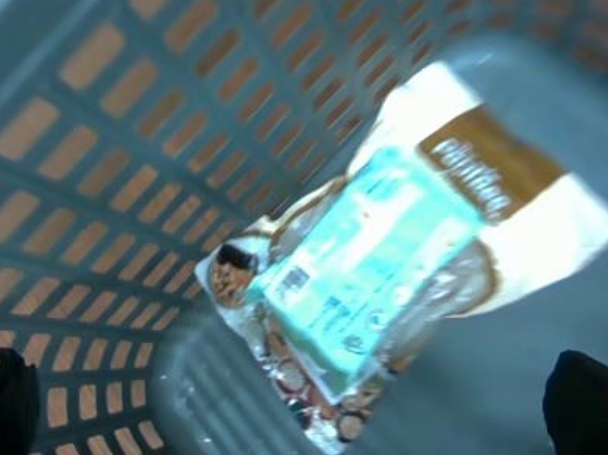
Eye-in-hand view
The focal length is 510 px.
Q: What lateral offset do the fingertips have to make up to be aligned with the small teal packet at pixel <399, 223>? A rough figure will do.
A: 3 in right
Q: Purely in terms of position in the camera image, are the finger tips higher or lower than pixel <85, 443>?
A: higher
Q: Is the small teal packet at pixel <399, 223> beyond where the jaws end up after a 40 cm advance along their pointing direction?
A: no
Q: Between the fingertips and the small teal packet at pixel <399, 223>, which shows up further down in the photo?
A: the fingertips
